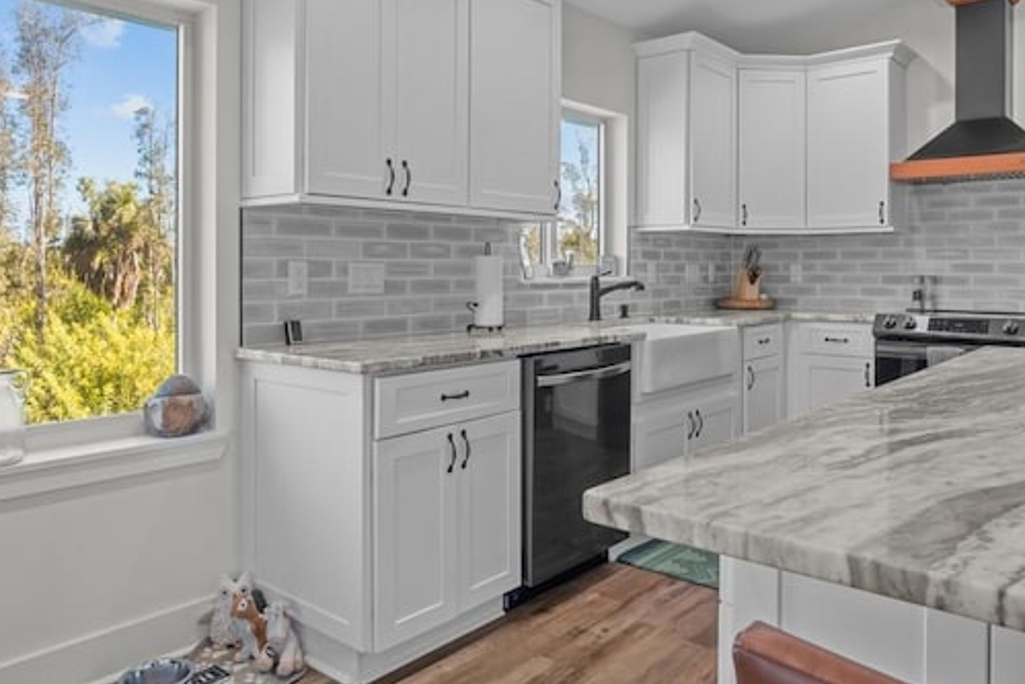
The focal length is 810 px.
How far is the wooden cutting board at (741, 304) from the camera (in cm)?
494.9
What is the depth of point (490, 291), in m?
3.24
